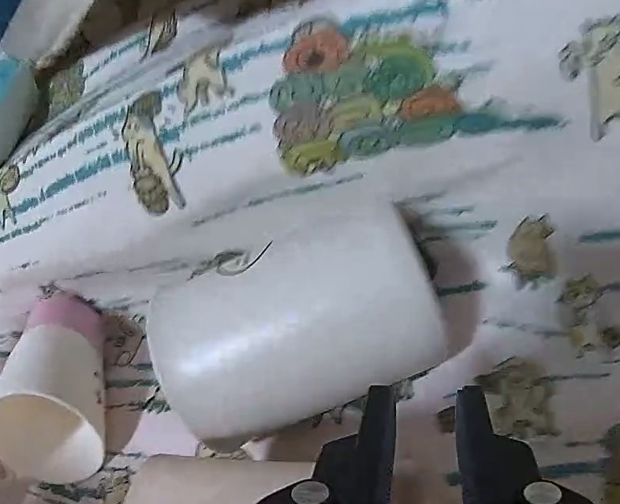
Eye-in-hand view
the spot at (531, 303) further from lens than the white cup near (298, 319)
(Y/N)
Answer: Y
Is the spot at (425, 88) farther from the camera than the spot at (184, 289), or is it the other way around?
Answer: Of the spot at (425, 88) and the spot at (184, 289), the camera is farther from the spot at (184, 289).
Let me know the depth of the spot at (323, 371).
Answer: The z-distance from the camera to the spot at (323, 371) is 17.9cm.
